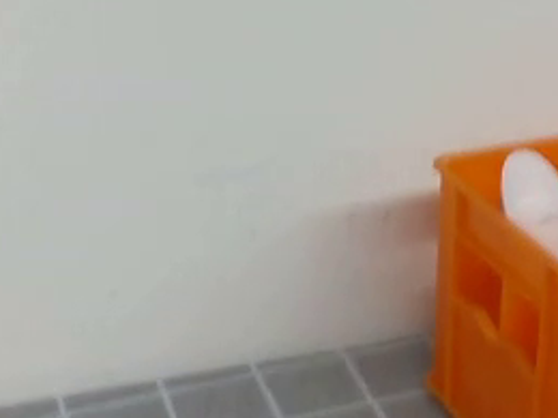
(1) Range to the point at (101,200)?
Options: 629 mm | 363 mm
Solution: 629 mm
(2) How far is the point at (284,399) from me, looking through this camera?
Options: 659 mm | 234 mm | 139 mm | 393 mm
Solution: 659 mm
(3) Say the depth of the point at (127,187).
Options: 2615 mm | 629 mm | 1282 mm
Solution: 629 mm
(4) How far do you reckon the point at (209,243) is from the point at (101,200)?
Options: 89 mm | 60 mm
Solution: 60 mm
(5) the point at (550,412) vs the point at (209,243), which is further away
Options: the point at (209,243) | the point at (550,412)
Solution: the point at (209,243)
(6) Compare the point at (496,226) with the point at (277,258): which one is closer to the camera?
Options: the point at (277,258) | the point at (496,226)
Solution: the point at (496,226)
